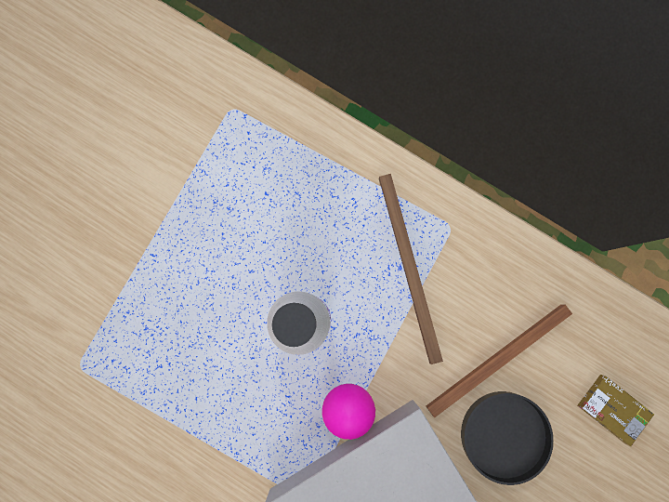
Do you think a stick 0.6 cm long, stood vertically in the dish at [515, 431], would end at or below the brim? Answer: yes
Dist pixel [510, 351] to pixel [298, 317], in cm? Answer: 23.8 cm
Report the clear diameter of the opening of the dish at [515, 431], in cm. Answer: 7.7 cm
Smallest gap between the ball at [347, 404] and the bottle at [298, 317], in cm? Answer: 4.2 cm
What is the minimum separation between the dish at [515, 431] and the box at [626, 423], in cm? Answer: 3.5 cm
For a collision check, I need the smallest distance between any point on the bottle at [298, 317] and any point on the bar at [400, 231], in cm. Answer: 8.0 cm
